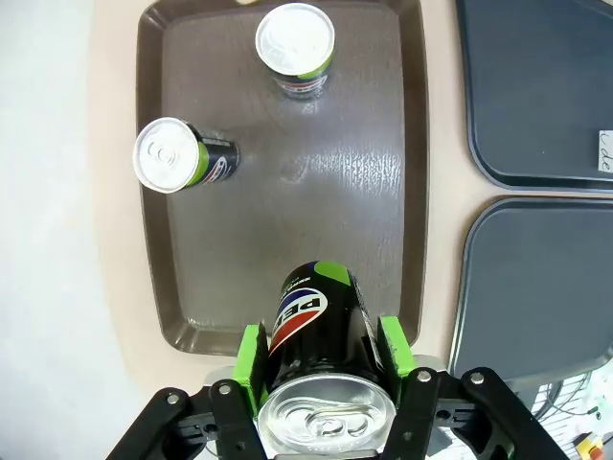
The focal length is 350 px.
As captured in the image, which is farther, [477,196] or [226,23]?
[477,196]

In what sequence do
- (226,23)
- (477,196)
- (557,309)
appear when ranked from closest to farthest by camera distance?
(226,23) < (477,196) < (557,309)

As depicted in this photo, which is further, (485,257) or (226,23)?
(485,257)

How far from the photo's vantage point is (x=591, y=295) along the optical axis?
1.190ft

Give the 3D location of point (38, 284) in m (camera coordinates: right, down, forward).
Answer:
(-0.393, 0.073, 0.399)

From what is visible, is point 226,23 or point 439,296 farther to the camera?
point 439,296

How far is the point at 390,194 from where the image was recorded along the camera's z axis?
1.121 feet

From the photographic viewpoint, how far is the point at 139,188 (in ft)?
1.157

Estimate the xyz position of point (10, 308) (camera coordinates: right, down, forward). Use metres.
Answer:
(-0.500, 0.124, 0.421)

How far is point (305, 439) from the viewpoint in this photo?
105 mm

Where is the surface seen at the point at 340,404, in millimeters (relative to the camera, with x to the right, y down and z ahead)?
(11, 56, 105)

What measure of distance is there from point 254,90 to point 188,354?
0.319m

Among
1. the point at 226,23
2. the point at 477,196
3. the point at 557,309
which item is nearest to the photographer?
the point at 226,23

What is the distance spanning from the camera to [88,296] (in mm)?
395

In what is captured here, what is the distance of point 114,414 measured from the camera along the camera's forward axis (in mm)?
455

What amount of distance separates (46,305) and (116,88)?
1.084ft

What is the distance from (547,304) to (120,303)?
21.58 inches

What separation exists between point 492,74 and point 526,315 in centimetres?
29.3

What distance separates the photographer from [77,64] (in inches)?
12.58

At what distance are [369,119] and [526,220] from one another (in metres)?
0.215

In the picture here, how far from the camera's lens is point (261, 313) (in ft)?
1.247

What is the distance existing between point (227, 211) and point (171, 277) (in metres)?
0.102

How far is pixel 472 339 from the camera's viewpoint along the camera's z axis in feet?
1.249
